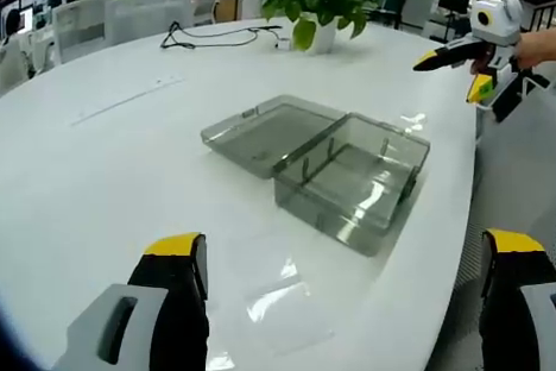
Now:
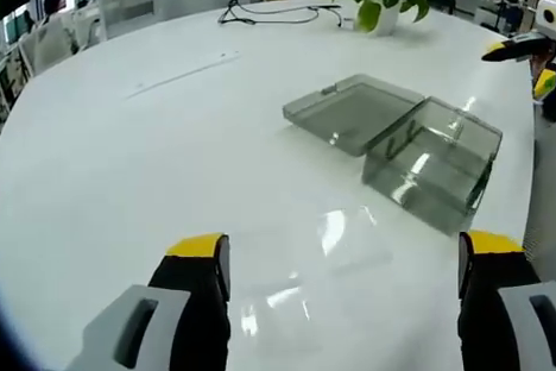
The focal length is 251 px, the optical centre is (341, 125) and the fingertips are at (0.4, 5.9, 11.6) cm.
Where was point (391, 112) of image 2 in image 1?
[309, 131]
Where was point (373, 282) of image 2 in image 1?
[288, 305]
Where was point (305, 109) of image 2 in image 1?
[224, 134]
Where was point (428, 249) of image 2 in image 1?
[346, 270]
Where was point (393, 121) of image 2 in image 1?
[306, 141]
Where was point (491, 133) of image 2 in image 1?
[418, 145]
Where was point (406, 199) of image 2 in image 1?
[323, 219]
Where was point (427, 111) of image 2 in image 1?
[349, 127]
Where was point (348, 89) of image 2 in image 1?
[271, 111]
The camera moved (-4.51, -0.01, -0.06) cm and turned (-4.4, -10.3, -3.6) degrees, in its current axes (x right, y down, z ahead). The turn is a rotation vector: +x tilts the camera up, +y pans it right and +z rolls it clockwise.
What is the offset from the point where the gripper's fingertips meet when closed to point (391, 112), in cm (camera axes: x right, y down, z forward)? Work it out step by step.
In image 1: (309, 131)
Lens distortion: small
With the camera's turn undone = (309, 131) rotated by (4.4, 10.3, 3.6) degrees = (355, 111)
Disparity in x = 355 - 391 = -36 px
Pixels from centre = 355 - 341 = 14 px
Depth = (focal length × move right - pixels from centre × move ahead) / disparity = (251 × (-4.51) - 14 × (-0.06)) / (-36) = (-1132.01 - (-0.84)) / (-36) = -1131.17 / (-36) = 31.4 cm
Right of the camera = (x - centre x) × depth / focal length = (391 - 341) × 31.4 / 251 = 6.3 cm
Down from the camera = (y - centre y) × depth / focal length = (112 - 125) × 31.4 / 251 = -1.6 cm
From the fingertips = (right, down, depth) - fingertips = (6.3, -1.6, 31.4) - (0.4, 5.9, 11.6) = (5.9, -7.5, 19.8) cm
Between the fingers? no
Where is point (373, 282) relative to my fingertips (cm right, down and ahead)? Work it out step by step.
In image 1: (288, 305)
Lens distortion: too large to triangulate
Estimated depth ≈ 16.5 cm
Right of the camera ≈ 2.5 cm
Down from the camera ≈ 12.1 cm
From the fingertips = (right, down, depth) - fingertips = (2.5, 12.1, 16.5) - (0.4, 5.9, 11.6) = (2.1, 6.2, 4.9) cm
Between the fingers? no
